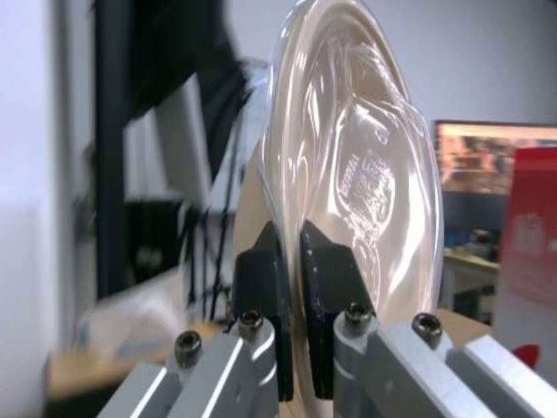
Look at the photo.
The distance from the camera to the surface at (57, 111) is 46 centimetres.
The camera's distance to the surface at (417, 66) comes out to 344 centimetres.
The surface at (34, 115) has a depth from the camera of 40 centimetres.
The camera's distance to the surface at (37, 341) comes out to 38 centimetres.
